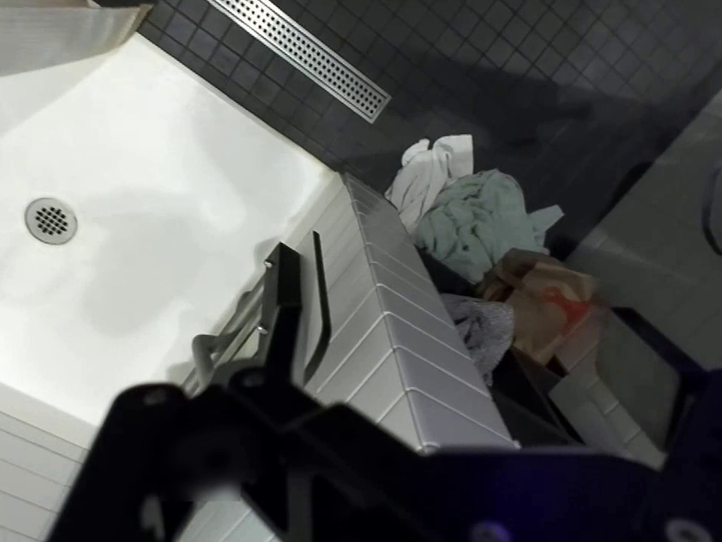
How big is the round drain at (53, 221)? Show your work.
True span ≈ 11.9 cm
Opposite edges: (25, 221), (76, 221)
Apparent span = 76 − 25 = 51 px
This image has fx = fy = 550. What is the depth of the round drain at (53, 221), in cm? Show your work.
Depth = focal length × true span ÷ apparent span = 550 × 11.9 ÷ 51 = 128.3 cm
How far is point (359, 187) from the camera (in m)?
1.239
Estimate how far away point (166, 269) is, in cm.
137.9
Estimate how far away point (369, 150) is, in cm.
125.2
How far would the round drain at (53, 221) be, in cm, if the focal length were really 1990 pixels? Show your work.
Depth = focal length × true span ÷ apparent span = 1990 × 11.9 ÷ 51 = 464.3 cm
